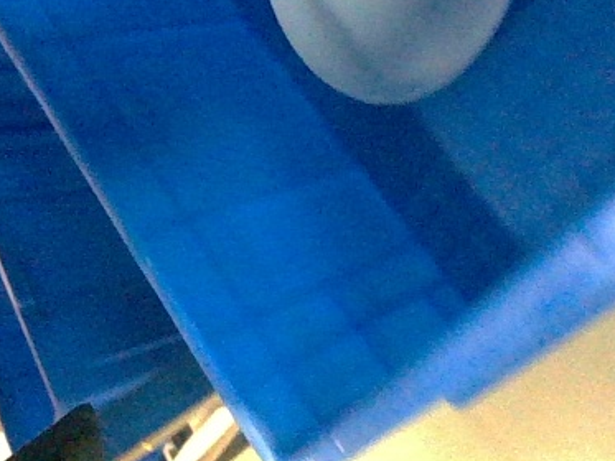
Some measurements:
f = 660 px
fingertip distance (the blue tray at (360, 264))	10.8 inches.
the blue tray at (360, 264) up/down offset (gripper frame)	Down: 4.2 inches.
